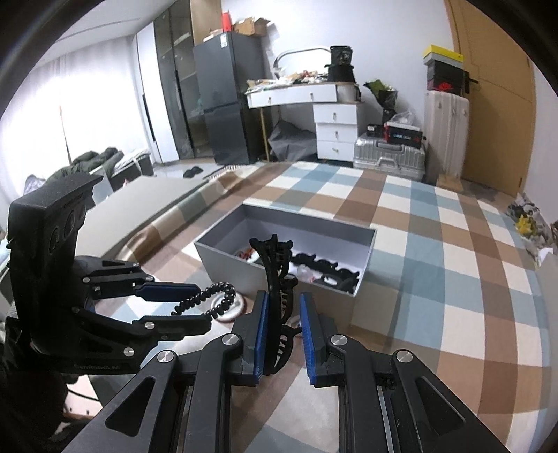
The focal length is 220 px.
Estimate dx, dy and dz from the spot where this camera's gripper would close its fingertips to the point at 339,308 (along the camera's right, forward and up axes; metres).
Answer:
(0.044, 0.039, -0.018)

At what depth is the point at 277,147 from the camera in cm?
178.3

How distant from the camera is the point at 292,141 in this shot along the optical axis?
178.0cm

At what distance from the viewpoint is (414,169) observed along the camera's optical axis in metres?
1.108

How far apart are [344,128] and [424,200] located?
128.9 centimetres

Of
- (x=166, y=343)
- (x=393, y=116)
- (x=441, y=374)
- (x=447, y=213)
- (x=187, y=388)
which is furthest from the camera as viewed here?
(x=393, y=116)

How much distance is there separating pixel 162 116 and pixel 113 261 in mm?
2982

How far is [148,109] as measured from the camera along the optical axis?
2.128 meters

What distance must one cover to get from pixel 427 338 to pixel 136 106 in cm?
354.0

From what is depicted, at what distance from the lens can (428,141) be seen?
110.4 centimetres

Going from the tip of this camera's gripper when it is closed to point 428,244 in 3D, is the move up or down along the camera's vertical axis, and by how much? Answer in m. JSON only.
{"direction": "up", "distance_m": 0.033}

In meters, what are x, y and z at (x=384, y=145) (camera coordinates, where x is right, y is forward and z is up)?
(0.604, 1.122, 0.592)

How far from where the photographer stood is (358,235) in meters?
0.230

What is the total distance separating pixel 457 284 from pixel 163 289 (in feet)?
1.085

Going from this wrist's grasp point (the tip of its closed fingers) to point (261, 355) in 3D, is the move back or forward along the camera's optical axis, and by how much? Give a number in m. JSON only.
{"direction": "back", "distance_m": 0.053}

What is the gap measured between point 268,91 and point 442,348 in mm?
1891

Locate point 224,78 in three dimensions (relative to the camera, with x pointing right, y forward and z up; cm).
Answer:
(-54.7, 146.8, 147.2)

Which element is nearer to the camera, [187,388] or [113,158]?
[187,388]

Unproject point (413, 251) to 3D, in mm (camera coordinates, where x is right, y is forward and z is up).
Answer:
(184, 269, -13)

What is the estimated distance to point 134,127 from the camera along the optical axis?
2138 millimetres

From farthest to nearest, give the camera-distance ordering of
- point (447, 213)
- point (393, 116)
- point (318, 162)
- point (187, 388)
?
point (318, 162) > point (393, 116) > point (447, 213) > point (187, 388)

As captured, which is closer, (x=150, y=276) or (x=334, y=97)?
(x=150, y=276)

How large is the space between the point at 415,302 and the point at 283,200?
30.3 centimetres

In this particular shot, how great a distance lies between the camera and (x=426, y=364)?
148 millimetres

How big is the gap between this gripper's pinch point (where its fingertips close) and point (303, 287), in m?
0.048

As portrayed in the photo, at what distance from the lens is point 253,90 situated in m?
1.505

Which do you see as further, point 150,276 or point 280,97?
point 280,97
